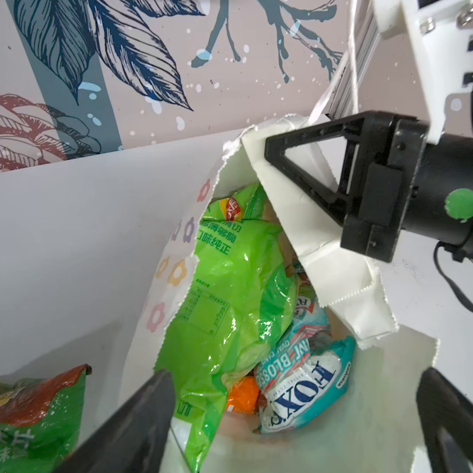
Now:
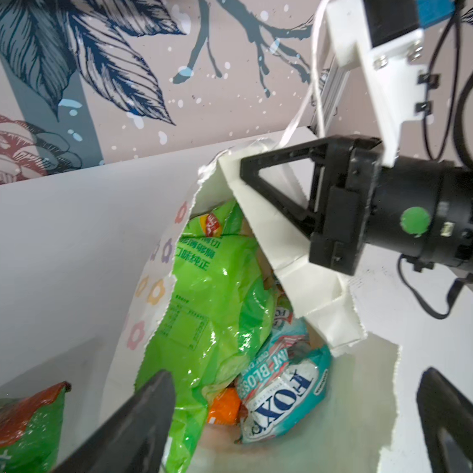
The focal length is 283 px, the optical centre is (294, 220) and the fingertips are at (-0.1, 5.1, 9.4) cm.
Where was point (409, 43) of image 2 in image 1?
[463, 2]
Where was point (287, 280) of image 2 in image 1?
[311, 267]
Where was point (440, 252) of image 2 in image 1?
out of view
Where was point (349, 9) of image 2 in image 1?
out of view
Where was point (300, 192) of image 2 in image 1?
[329, 173]
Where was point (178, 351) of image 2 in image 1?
[198, 336]
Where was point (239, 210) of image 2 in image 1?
[262, 193]
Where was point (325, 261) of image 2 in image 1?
[359, 246]
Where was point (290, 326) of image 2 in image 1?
[312, 316]
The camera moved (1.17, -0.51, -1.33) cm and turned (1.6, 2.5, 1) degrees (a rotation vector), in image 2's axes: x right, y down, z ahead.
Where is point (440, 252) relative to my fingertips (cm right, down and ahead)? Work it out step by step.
Same point in image 1: out of view, so can't triangulate
Depth by eye ≈ 16.3 cm
Right of the camera = (x - centre x) · depth / focal length = (440 - 294) · 16.3 / 283 = 8.4 cm
Down from the camera = (y - centre y) · depth / focal length = (252 - 220) · 16.3 / 283 = 1.8 cm
Offset = (right, down, depth) - fingertips = (8.4, 1.8, 16.3) - (-0.1, 5.1, 9.4) = (8.5, -3.3, 6.9) cm
Would closing now pinch that exact spot? no
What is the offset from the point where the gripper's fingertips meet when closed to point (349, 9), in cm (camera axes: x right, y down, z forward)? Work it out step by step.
Same point in image 1: out of view, so can't triangulate
Depth by eye ≈ 15.1 cm
Right of the camera ≈ 3.0 cm
Down from the camera ≈ -10.6 cm
Offset = (right, down, depth) - fingertips = (3.0, -10.6, 15.1) - (-0.1, 5.1, 9.4) = (3.1, -15.7, 5.7) cm
Would closing now pinch that exact spot? no
